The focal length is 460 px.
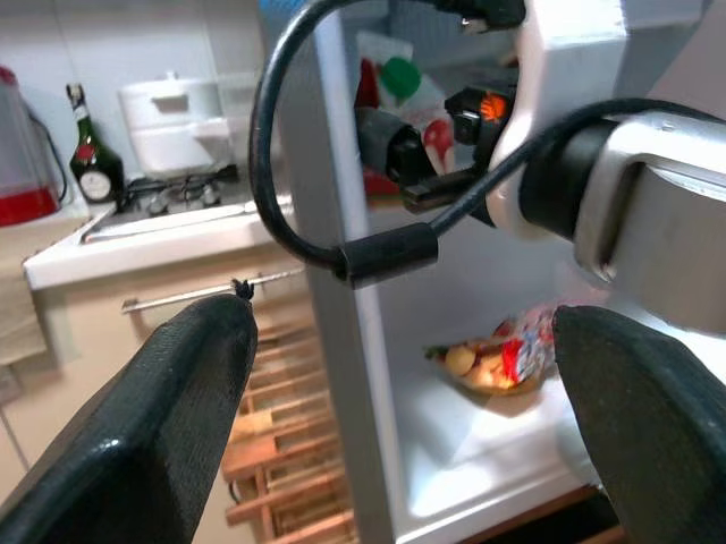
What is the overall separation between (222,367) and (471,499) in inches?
11.22

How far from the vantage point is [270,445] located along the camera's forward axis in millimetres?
443

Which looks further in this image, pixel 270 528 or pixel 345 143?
pixel 270 528

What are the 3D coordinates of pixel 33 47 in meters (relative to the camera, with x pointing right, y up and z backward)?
(-0.650, 0.436, -0.882)

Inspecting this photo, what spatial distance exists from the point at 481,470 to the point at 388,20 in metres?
0.452

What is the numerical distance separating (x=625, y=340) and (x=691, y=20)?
16.56 inches

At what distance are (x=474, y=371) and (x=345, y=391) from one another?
0.160m

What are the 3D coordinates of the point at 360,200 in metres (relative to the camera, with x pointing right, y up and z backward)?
(-0.004, 0.035, -0.223)

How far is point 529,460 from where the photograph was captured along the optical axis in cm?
33.2

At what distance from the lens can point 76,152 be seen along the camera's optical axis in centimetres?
90.1

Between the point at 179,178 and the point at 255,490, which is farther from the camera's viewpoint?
the point at 179,178

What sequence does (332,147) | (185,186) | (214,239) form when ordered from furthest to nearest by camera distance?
(185,186) > (214,239) > (332,147)

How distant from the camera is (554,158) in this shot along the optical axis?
160 mm

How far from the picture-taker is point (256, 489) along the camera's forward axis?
0.417 meters

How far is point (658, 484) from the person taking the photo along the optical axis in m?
0.068

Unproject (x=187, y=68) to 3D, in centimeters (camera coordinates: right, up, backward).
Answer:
(-38.2, 43.0, -96.4)

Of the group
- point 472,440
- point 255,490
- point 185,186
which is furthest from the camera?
point 185,186

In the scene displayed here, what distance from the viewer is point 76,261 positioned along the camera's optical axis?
1.877 ft

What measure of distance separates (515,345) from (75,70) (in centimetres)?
100.1

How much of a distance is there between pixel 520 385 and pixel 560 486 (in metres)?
0.076

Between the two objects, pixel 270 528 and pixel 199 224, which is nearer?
pixel 270 528

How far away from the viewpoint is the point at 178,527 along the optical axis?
0.067 m

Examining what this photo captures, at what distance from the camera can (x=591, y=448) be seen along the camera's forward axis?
0.087m
